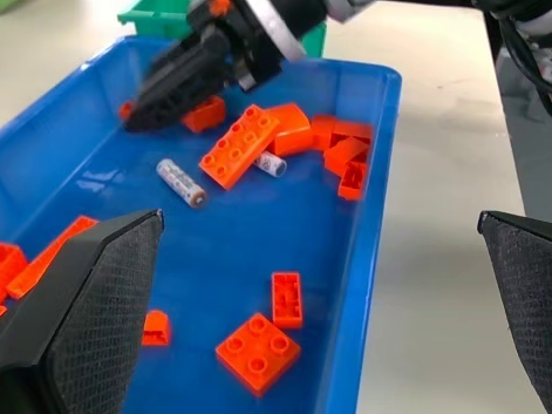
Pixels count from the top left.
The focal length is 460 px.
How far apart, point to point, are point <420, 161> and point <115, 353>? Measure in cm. 30.9 cm
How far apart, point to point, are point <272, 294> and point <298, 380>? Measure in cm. 4.9 cm
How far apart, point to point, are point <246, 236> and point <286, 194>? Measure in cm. 4.6 cm
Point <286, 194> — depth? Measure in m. Depth: 0.309 m.
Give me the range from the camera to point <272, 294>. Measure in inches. It's 9.8 in away.
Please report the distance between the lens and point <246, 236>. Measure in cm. 28.1 cm, roughly.
